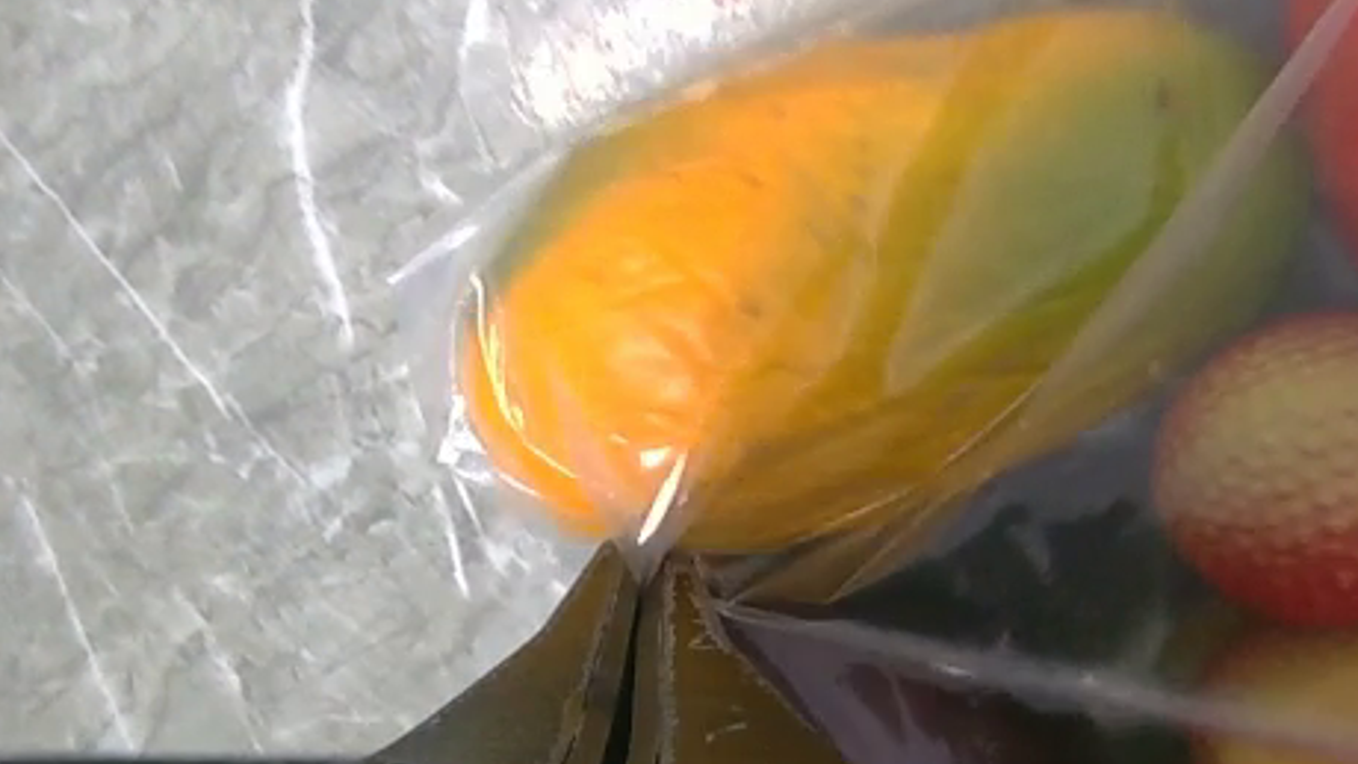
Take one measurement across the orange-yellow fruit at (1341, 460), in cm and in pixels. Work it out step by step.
True span ≈ 3.5 cm
Edge pixels: (1341, 314), (1341, 623)
Apparent span = 623 − 314 = 309 px
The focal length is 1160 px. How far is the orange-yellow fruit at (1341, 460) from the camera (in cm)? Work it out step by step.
Depth = focal length × true span ÷ apparent span = 1160 × 3.5 ÷ 309 = 13.1 cm
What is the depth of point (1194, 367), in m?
0.136
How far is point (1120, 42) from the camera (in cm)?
13.8
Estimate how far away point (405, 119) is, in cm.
19.5
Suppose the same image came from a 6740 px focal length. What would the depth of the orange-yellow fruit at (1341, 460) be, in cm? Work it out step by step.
Depth = focal length × true span ÷ apparent span = 6740 × 3.5 ÷ 309 = 76.3 cm
